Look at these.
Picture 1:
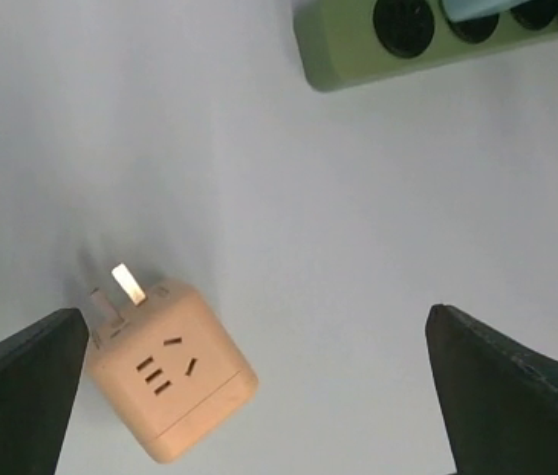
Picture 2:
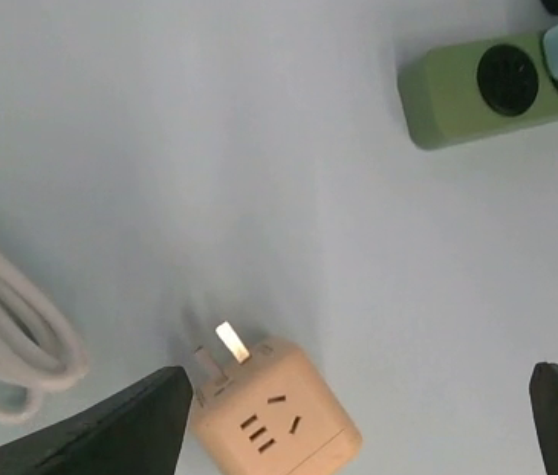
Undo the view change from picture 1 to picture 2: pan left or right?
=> right
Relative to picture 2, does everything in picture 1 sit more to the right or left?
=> left
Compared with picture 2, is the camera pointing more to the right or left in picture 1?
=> right
